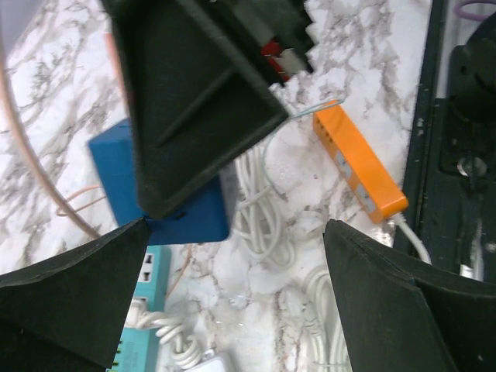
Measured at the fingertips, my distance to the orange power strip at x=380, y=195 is 239 mm.
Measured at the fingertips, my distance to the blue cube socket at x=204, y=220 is 16 mm.
